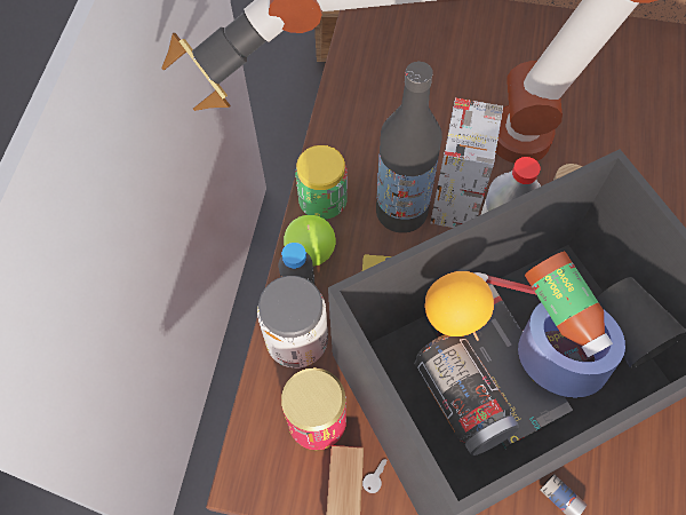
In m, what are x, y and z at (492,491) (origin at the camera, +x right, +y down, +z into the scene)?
(0.140, 0.219, 0.688)

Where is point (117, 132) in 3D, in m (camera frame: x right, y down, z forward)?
(-0.313, -0.173, 1.016)

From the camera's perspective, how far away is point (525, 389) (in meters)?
0.847

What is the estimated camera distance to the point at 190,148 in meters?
1.334

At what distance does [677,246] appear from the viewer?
82.2 cm

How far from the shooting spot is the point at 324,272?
1.034 m

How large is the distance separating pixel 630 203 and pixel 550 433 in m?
0.301

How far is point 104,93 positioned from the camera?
958 millimetres

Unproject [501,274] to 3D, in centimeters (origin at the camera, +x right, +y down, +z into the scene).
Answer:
(21.7, 2.3, 101.0)

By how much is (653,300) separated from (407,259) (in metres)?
0.296

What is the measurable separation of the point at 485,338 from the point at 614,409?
214 mm

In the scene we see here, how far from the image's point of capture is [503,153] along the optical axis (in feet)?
3.613

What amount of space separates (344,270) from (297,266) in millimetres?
121

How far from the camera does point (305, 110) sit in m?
2.146

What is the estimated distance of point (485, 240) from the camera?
0.869m

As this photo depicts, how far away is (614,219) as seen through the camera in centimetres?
91.3

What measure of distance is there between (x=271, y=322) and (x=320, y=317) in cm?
6.0

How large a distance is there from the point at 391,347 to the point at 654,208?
36.7 cm
